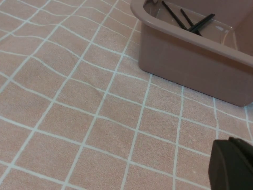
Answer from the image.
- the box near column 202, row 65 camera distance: 285 mm
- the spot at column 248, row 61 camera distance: 250 mm
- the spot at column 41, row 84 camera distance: 265 mm
